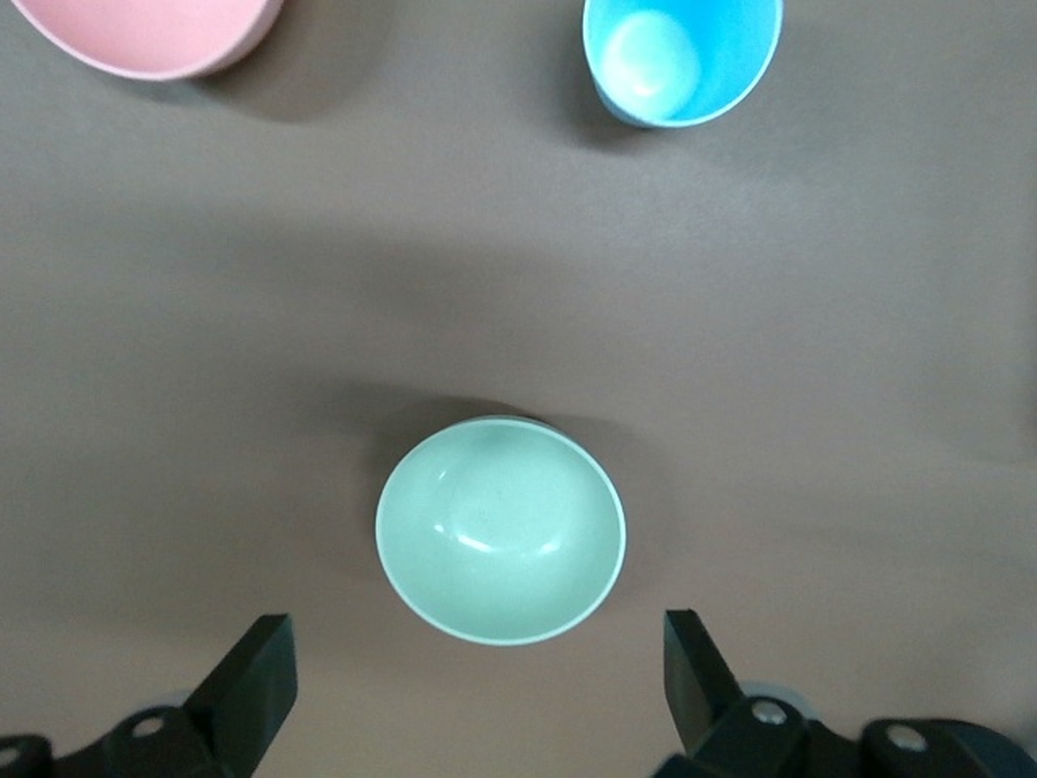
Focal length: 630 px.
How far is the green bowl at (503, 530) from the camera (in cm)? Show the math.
Real size: about 13.7 cm
Opposite edges: (376, 530), (624, 530)
Size in the image = 624 - 376 = 248 px
Distance = focal length * real size / size in the image = 630 * 13.7 / 248 = 34.8 cm
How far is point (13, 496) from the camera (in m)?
0.40
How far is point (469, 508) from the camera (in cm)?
38.1
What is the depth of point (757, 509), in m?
0.38
